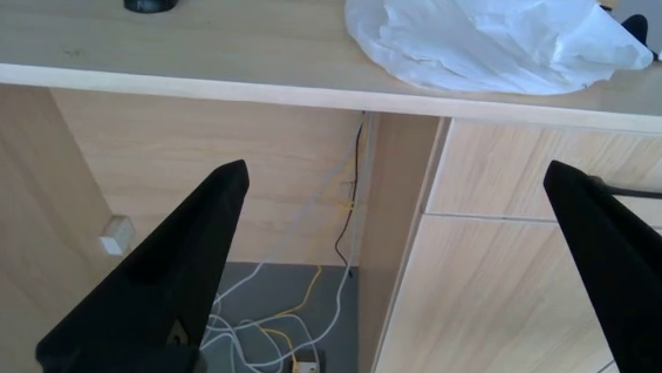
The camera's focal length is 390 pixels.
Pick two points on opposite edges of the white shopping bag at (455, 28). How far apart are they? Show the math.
True size: about 26.1 cm
Edges: (344, 22), (636, 39)
Size in pixels = sqrt((636 - 344)^2 + (39 - 22)^2) = 292 px
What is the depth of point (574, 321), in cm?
59.8
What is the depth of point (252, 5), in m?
0.449
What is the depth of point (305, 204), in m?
1.046
